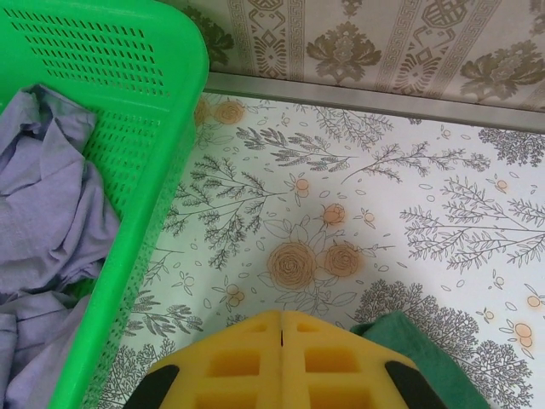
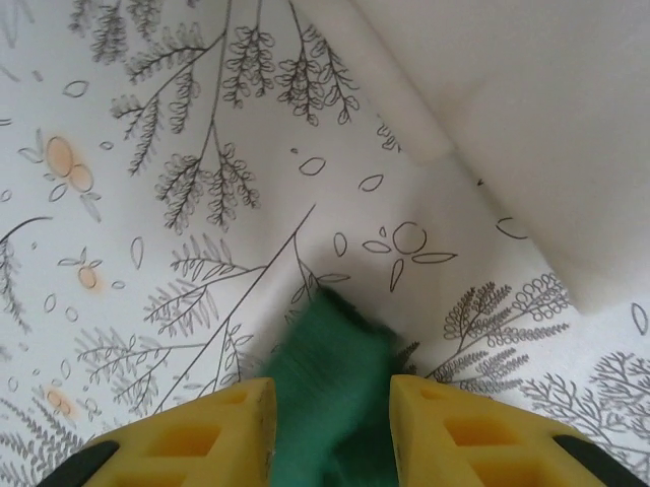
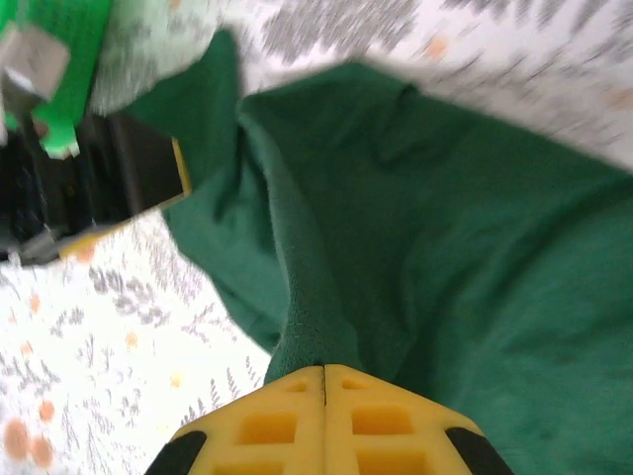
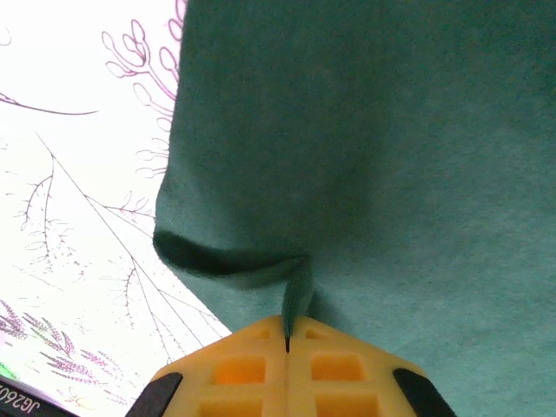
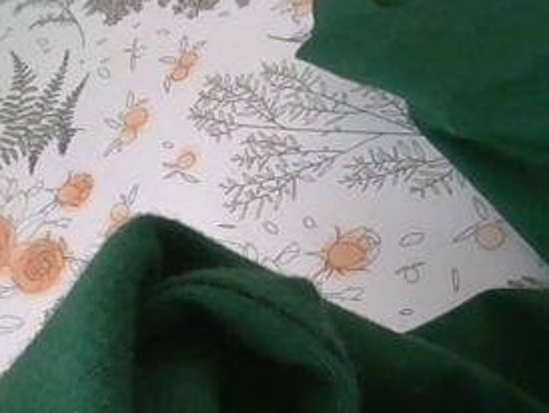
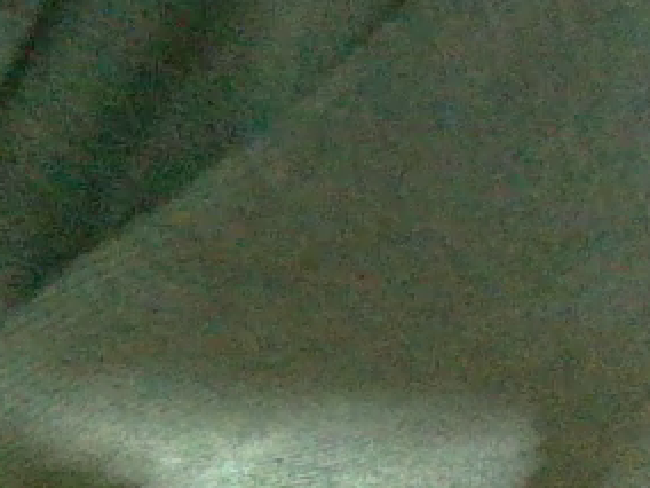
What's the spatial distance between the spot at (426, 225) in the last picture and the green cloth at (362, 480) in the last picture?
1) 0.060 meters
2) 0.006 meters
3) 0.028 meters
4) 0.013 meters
3) 0.028 meters

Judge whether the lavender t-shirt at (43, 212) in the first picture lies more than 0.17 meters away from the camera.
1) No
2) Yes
2) Yes

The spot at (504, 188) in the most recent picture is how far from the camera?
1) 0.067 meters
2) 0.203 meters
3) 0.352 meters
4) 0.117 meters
1) 0.067 meters

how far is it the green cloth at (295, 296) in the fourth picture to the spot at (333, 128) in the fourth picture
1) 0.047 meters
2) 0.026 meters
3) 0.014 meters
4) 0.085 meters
1) 0.047 meters

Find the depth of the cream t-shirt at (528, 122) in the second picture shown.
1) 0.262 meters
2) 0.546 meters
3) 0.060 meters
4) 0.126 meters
3) 0.060 meters

